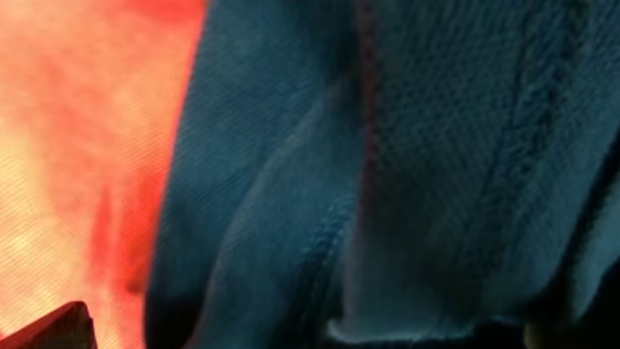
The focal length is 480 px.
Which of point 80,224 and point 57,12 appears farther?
point 80,224

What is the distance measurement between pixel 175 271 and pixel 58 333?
0.024m

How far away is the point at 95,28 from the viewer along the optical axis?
8.0 cm

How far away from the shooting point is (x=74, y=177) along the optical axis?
9.3 centimetres

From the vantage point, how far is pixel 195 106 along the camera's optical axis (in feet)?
0.273

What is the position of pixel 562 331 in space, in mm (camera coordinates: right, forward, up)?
(44, 83, -27)

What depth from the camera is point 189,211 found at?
9.4 cm

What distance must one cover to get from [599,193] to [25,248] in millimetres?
105

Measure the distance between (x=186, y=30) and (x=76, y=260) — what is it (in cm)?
5.4

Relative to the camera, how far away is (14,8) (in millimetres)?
75

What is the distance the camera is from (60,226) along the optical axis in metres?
0.097

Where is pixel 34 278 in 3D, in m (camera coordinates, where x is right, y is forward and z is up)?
(-0.057, 0.100, -0.021)

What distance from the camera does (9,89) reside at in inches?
3.22

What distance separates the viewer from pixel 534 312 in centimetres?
8.7

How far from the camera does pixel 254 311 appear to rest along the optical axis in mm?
97

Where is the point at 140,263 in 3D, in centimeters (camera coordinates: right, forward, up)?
(-3.6, 10.4, -1.9)

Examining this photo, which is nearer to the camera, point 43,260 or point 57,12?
point 57,12

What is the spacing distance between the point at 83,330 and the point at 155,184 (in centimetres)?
3.1

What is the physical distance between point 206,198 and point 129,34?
1.27 inches
